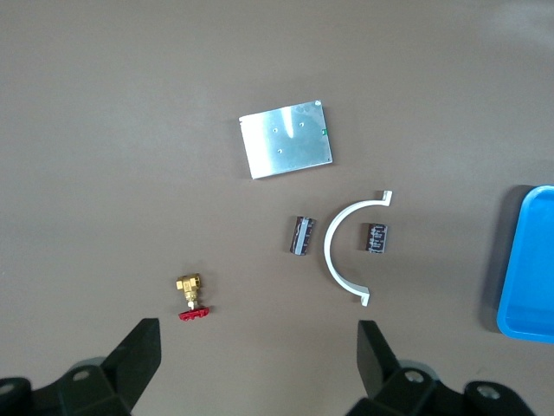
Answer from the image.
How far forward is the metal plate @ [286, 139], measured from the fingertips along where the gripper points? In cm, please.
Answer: 37.9 centimetres more.
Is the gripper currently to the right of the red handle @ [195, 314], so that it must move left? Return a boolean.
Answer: True
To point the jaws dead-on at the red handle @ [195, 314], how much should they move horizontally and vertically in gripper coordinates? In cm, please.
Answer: The sideways and vertical offset from the gripper's axis to the red handle @ [195, 314] is 13.6 centimetres to the left and 15.0 centimetres down.
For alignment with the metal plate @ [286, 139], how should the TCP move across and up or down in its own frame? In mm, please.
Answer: Move 20 millimetres to the right and 142 millimetres up.
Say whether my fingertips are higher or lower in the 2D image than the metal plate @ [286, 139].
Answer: In the 2D image, the fingertips appear lower than the metal plate @ [286, 139].
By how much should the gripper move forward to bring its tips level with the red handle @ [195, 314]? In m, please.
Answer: About 0.402 metres, forward only.
